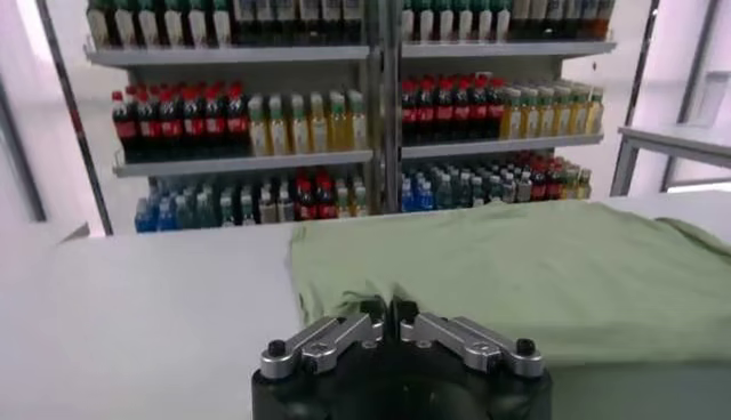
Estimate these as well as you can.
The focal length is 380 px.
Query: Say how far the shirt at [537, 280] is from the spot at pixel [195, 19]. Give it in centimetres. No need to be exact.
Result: About 127 cm apart.
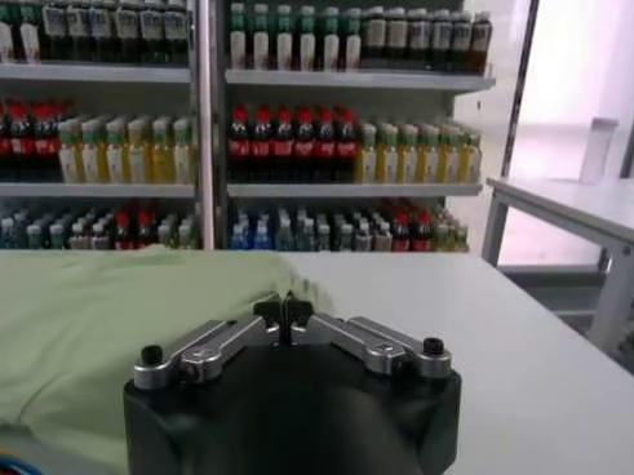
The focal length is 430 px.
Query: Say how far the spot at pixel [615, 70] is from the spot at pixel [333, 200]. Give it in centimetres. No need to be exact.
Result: About 152 cm apart.
